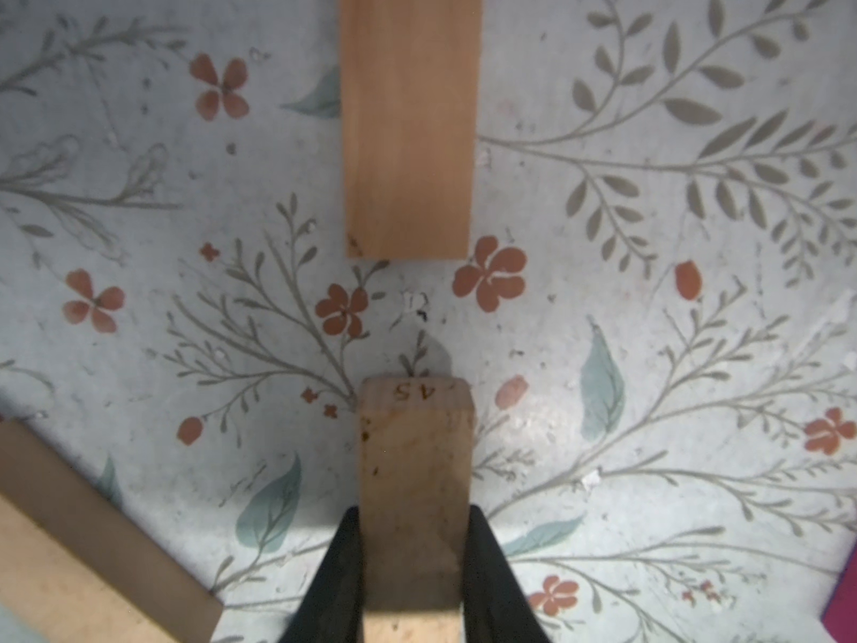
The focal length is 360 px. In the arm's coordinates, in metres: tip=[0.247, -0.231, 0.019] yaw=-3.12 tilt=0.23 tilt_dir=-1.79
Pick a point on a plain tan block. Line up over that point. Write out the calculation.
Plain tan block: pixel (416, 446)
Where the gripper would land: (410, 523)
Error right in the picture ≈ 0.001 m
Error up in the picture ≈ 0.029 m
Picture right, in the arm's axes = (cos(yaw), sin(yaw)) = (cos(-3.12), sin(-3.12)) = (-1.000, -0.022)
Picture up, in the arm's axes = (-sin(yaw), cos(yaw)) = (0.022, -1.000)
Move = error right * picture right + error up * picture up = 0.001 * (-1.000, -0.022) + 0.029 * (0.022, -1.000) = (0.000, -0.029) m
Target = tip + move = (0.247, -0.231) + (0.000, -0.029) = (0.247, -0.260) m
Length of the move = sqrt(0.000^2 + (-0.029)^2) = 0.029 m
Lined up before the move (within 0.02 m)? 0.029 >= 0.02, so no
